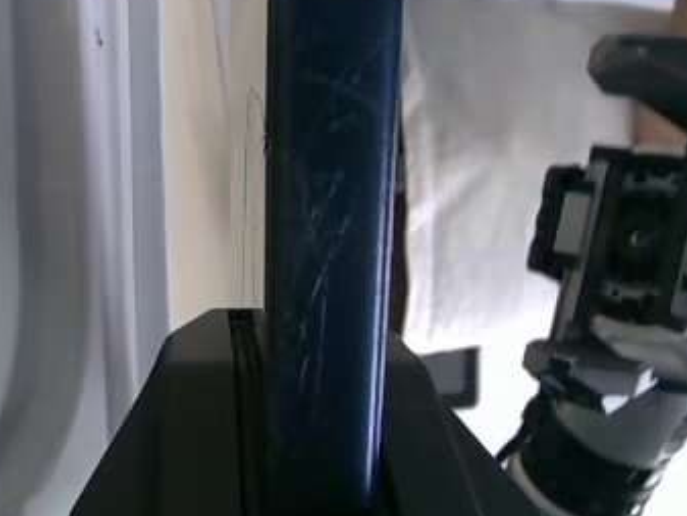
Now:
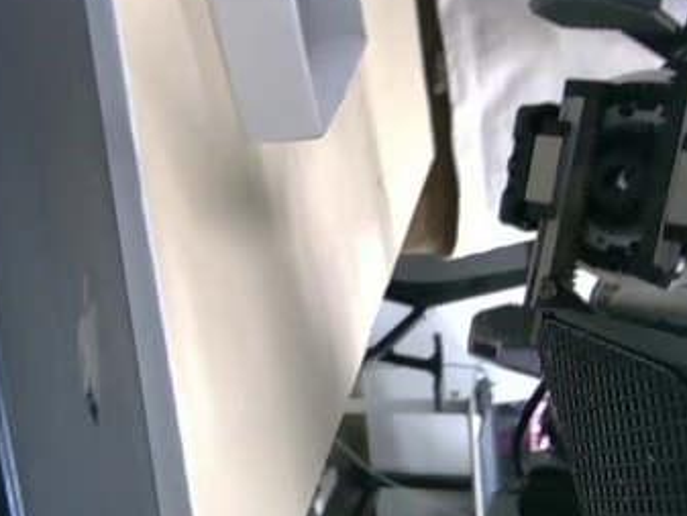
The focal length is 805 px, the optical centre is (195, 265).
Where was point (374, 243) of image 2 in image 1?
hidden
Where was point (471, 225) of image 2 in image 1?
[418, 322]
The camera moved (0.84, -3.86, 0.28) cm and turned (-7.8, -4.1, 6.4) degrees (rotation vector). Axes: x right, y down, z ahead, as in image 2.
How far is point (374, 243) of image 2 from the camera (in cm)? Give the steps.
Match in image 1: hidden, so can't triangulate
Depth ~ 45.5 cm
